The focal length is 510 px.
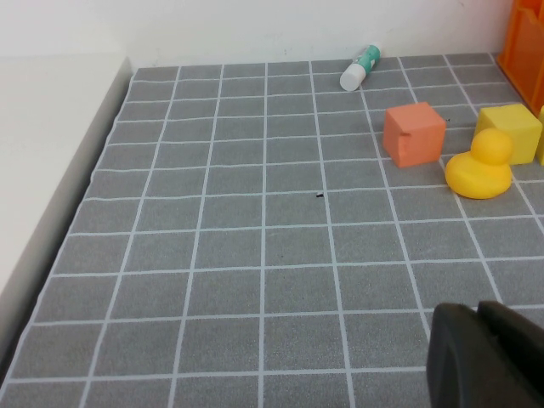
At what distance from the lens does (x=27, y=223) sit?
1.248ft

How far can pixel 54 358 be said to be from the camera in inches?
11.82

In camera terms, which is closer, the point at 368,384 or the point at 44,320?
the point at 368,384

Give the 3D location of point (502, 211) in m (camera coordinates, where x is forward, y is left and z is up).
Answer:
(0.371, -0.168, 0.000)

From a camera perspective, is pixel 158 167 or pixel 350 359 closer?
pixel 350 359

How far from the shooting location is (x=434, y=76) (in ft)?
1.74

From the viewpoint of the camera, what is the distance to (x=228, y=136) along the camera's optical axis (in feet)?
1.53

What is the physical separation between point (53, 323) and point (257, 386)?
136mm

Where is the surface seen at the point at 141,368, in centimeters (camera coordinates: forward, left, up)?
(29.1, 7.2, -8.9)

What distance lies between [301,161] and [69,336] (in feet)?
0.73

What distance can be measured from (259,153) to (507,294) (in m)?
0.22

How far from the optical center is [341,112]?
488mm

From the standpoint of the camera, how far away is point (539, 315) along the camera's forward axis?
11.89 inches

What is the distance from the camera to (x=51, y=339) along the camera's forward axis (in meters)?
0.31

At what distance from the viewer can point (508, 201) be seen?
37.9cm

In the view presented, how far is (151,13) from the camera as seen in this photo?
21.87 inches

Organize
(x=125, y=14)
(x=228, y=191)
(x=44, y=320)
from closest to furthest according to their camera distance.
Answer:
(x=44, y=320) < (x=228, y=191) < (x=125, y=14)

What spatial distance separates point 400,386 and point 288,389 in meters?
0.06

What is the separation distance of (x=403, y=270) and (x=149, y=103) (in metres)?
0.32

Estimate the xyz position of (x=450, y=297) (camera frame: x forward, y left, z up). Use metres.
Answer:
(0.315, -0.111, -0.053)

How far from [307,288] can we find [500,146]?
17.5 centimetres

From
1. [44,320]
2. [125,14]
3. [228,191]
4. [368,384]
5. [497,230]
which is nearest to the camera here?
[368,384]

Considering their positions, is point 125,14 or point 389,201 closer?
point 389,201
